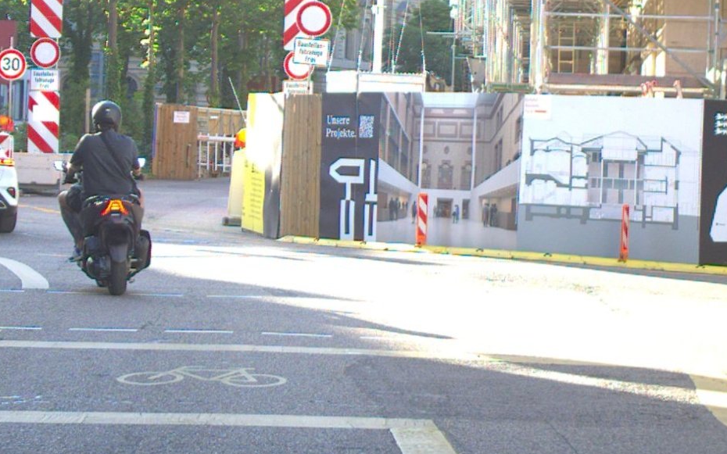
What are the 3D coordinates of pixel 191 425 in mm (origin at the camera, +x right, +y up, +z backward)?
(-888, -1014, -13797)

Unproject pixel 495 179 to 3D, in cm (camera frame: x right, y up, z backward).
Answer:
(166, 60, -3379)

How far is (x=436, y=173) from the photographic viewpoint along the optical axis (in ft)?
113

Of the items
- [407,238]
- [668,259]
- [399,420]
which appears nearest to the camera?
[399,420]

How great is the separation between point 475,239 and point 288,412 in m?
19.5

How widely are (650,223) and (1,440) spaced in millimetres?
19830

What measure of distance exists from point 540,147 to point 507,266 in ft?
6.89

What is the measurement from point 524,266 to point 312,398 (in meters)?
17.2

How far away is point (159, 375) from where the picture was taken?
1652 cm

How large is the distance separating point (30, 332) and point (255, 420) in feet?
19.1

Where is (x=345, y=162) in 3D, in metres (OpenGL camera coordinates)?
(-0.25, 0.87, -35.96)

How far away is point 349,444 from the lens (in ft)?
43.6

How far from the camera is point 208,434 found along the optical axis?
13.5m

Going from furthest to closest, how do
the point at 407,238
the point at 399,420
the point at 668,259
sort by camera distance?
the point at 407,238 → the point at 668,259 → the point at 399,420

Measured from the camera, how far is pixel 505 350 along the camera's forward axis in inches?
778

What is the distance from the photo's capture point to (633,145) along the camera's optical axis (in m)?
32.5

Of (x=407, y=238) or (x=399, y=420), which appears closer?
(x=399, y=420)

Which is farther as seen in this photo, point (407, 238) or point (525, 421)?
point (407, 238)

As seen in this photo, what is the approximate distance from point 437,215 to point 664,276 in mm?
3601

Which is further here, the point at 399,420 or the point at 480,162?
the point at 480,162

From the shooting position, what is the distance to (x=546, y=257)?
33.1 metres

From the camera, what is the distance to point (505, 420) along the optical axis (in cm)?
1473

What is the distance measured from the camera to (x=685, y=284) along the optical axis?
98.6ft
